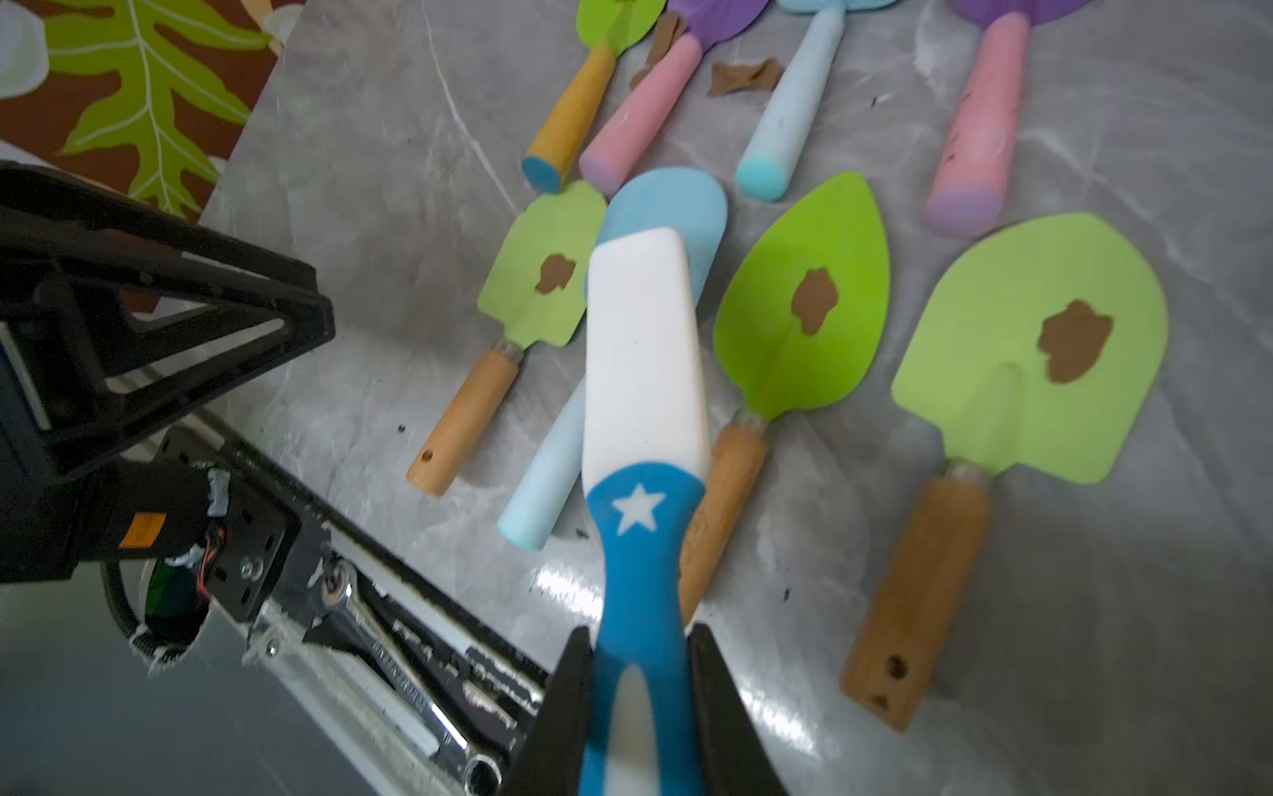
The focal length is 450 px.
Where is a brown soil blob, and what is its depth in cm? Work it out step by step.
Pixel: (1076, 330)
Edges: (1050, 380), (1088, 305)
Span in the image = sqrt((1088 - 1050)**2 + (380 - 305)**2) = 84 px
Physical span ~ 3.1 cm
Depth = focal length * physical span / span in the image = 450 * 3.1 / 84 = 16.6 cm
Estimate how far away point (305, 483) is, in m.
0.321
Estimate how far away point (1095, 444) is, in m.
0.157
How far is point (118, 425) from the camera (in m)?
0.134
